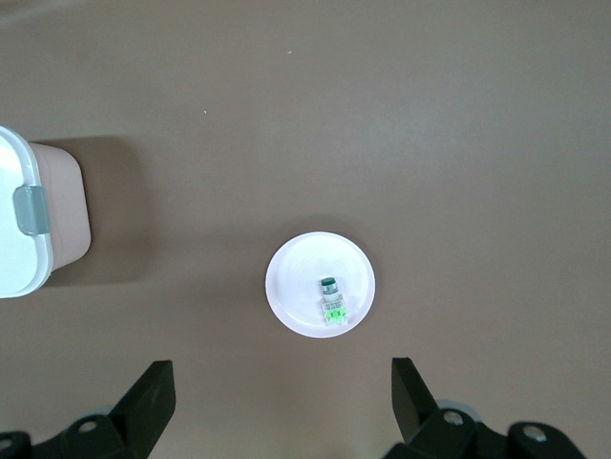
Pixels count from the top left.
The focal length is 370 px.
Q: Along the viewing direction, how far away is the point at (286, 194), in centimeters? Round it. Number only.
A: 62
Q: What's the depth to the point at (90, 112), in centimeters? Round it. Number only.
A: 62
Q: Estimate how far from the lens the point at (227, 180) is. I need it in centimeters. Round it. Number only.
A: 63
